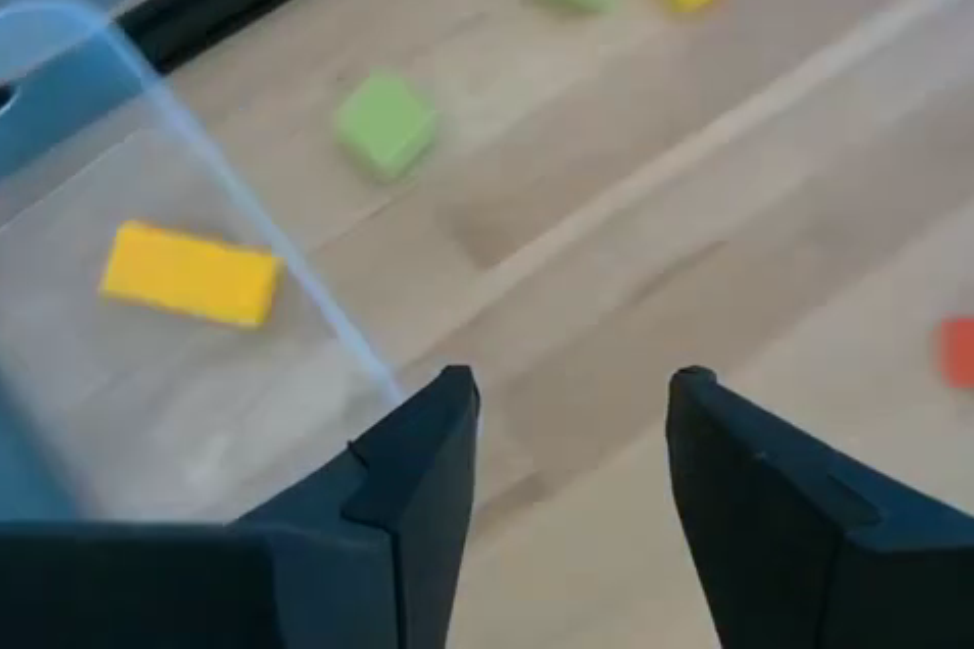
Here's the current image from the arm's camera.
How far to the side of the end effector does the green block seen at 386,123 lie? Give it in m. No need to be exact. 0.06 m left
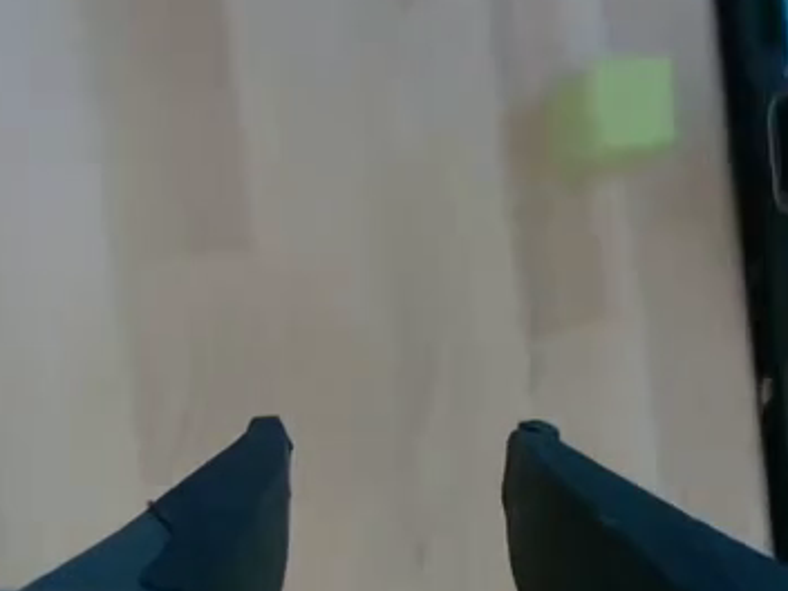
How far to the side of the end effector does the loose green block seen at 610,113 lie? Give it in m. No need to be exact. 0.08 m right
